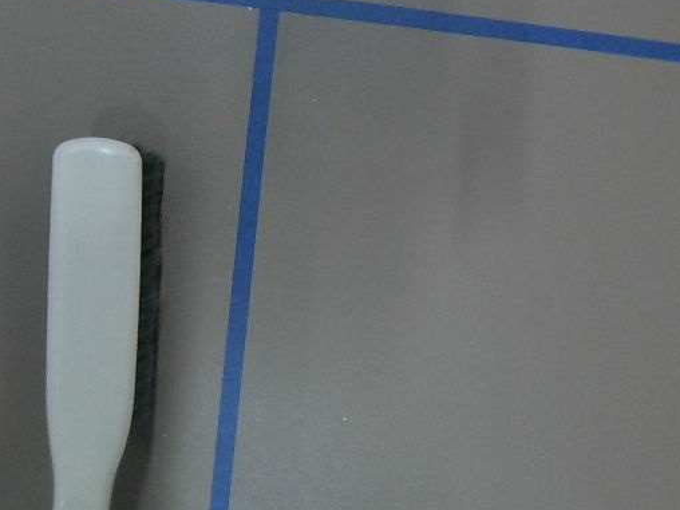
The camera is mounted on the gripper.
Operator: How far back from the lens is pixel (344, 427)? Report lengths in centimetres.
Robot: 33.3 centimeters
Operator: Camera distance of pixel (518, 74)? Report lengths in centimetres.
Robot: 32.6 centimeters
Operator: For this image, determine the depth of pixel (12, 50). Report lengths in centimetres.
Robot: 31.0 centimeters
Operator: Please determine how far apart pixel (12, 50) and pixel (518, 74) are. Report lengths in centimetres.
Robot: 26.0 centimeters
